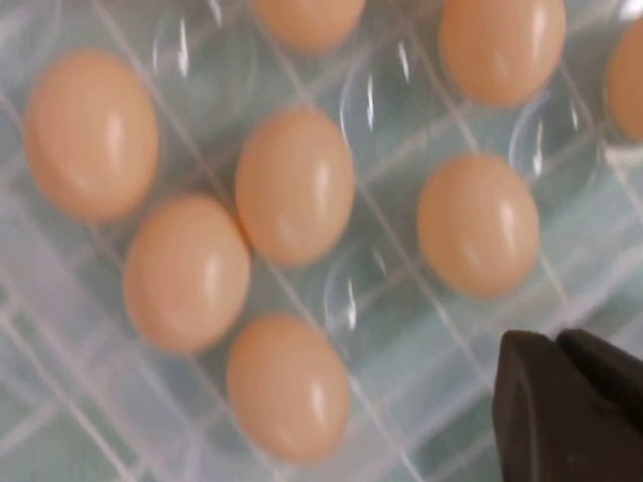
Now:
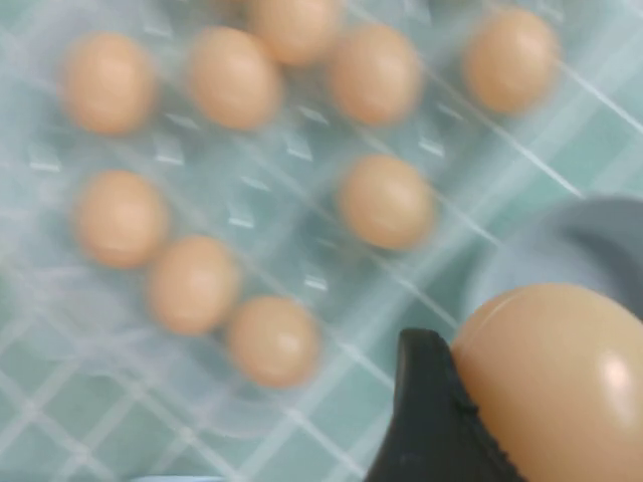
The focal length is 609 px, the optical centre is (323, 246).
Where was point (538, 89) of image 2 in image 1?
out of view
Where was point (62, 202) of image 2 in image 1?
[7, 85]
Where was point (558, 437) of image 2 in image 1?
out of view
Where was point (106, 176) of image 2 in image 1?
[102, 74]
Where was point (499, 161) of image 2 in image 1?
[607, 209]
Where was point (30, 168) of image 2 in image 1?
out of view
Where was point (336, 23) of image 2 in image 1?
out of view
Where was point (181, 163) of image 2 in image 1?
[204, 84]
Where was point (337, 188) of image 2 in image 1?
[405, 184]
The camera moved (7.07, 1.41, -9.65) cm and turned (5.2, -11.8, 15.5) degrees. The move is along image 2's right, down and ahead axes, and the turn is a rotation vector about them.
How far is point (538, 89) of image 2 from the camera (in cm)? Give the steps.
Match in image 1: out of view, so can't triangulate
Depth: about 30.3 cm
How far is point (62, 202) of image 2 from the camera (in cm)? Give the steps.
Match in image 1: (7, 85)
Lens distortion: small
With the camera's turn undone = (7, 85) rotated by (-5.2, 11.8, -15.5) degrees = (134, 218)
Shift in x = 134 - 62 = 72 px
Pixels from centre = 134 - 323 = -189 px
Depth = (focal length * move right - pixels from centre * move ahead) / shift = (609 * 7.07 - (-189) * (-9.65)) / 72 = (4305.63 - 1823.85) / 72 = 2481.78 / 72 = 34.5 cm
